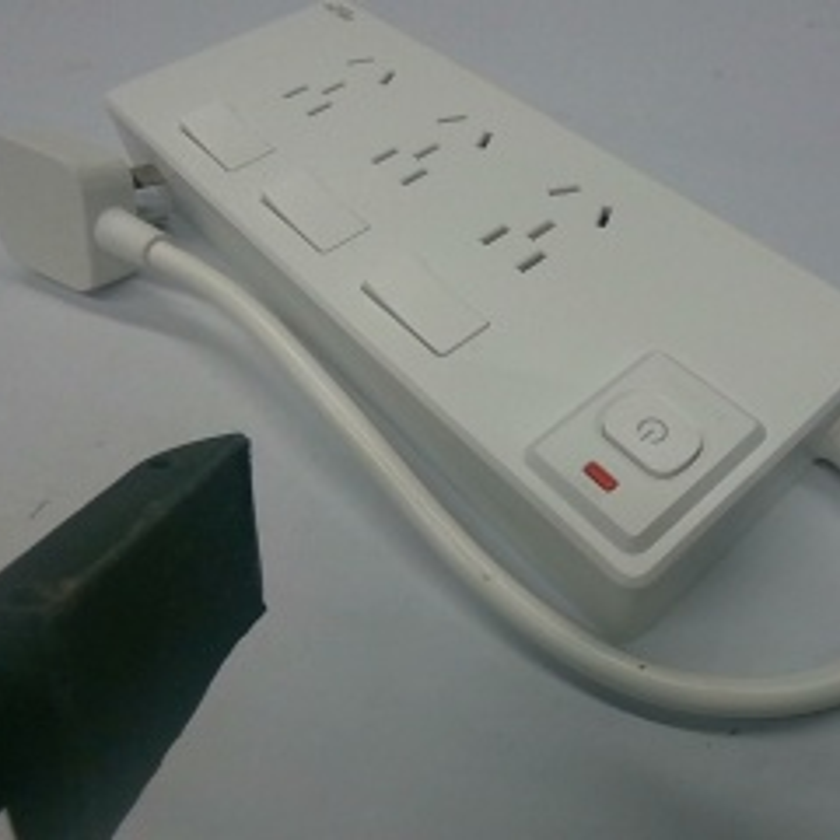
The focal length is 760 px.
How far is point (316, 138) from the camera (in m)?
0.206
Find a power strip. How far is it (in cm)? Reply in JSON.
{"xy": [610, 362], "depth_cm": 15.7}
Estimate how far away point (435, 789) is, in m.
0.133
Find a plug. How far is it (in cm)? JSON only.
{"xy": [57, 180], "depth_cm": 18.6}
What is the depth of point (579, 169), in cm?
19.5
